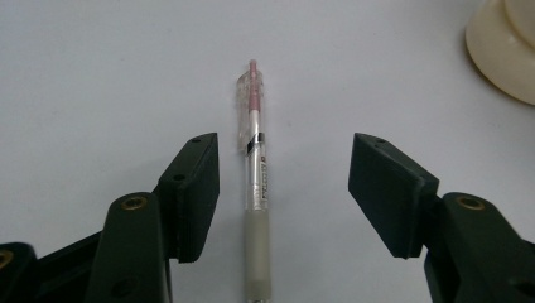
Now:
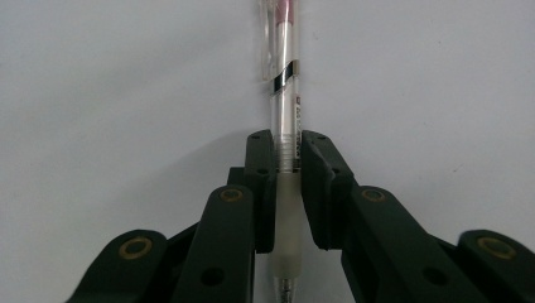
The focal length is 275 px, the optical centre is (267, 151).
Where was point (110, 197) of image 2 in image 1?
hidden
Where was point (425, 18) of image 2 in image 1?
[363, 121]
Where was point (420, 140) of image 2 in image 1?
hidden
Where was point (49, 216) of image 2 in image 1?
[54, 229]
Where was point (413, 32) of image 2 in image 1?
[355, 129]
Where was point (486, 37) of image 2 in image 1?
[402, 138]
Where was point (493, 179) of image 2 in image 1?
hidden
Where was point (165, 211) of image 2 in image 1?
hidden
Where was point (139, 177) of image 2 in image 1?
hidden
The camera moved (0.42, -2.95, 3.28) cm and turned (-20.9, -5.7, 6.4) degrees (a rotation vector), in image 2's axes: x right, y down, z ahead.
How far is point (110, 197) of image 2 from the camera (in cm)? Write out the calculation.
Same point in image 1: hidden, so can't triangulate
Estimated depth ≈ 11.2 cm
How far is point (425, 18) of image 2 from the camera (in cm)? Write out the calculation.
Same point in image 1: (363, 121)
Lens distortion: small
Corrected for the turn = (363, 121) rotated by (20.9, 5.7, -6.4) degrees = (399, -9)
Disparity in y = -9 - 18 = -27 px
Pixels from centre = -9 - 151 = -160 px
Depth = (focal length * move down - pixels from centre * move ahead) / disparity = (275 * (-2.95) - (-160) * 3.28) / (-27) = (-811.25 - (-524.8)) / (-27) = -286.45 / (-27) = 10.6 cm
